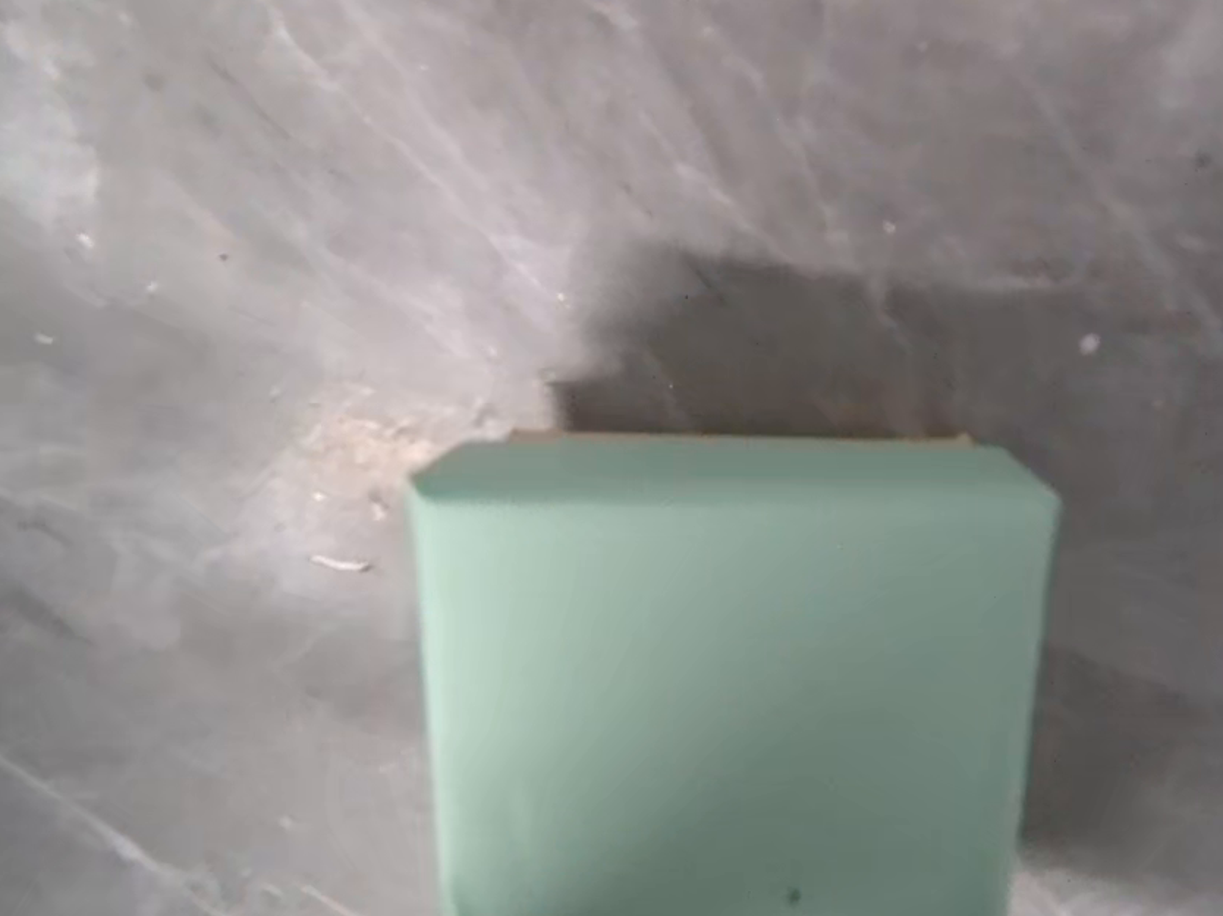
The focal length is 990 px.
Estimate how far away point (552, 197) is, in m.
0.101
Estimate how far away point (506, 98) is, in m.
0.099
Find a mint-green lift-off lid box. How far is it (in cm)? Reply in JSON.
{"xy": [732, 632], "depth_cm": 8.2}
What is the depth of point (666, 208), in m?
0.099
